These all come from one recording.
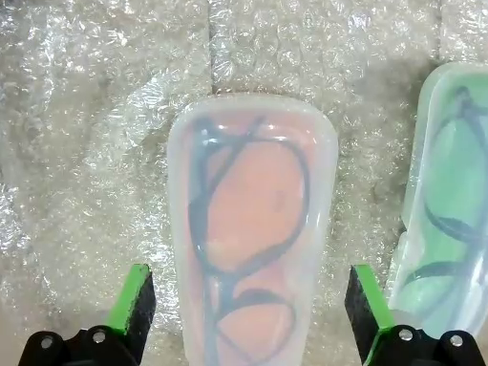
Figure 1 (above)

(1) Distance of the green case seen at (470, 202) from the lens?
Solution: The green case seen at (470, 202) sits about 134 mm away.
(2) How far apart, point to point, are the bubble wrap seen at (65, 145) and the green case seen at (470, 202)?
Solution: Roughly 194 mm in a straight line.
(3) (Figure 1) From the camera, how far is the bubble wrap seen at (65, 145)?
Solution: About 157 mm.
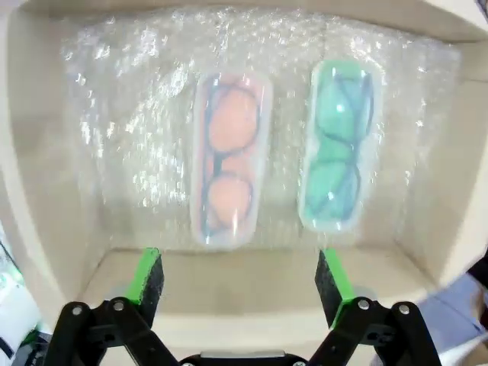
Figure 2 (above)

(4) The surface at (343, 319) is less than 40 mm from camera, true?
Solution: no
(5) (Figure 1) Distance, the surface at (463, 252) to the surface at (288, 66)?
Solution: Roughly 120 mm in a straight line.
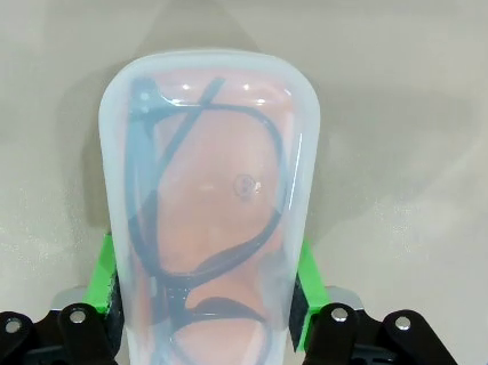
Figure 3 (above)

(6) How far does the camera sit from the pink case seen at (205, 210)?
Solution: Roughly 119 mm from the viewpoint.
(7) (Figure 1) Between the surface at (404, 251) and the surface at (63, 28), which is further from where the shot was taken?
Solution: The surface at (404, 251) is further away.
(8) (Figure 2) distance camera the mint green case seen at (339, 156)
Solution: Estimated at 249 mm.
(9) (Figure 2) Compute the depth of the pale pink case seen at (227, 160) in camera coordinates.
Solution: 257 mm, roughly.
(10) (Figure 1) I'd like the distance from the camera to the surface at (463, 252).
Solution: Roughly 143 mm.
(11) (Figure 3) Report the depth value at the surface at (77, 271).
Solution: The depth is 158 mm.
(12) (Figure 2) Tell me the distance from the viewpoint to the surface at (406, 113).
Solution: Depth: 232 mm.
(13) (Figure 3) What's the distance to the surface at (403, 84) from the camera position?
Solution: Roughly 133 mm from the viewpoint.
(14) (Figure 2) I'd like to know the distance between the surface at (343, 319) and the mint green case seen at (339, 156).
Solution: That's roughly 189 mm.
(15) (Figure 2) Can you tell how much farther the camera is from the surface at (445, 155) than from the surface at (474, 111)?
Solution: The gap is 39 mm.
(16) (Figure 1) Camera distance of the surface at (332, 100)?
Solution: 140 mm, roughly.
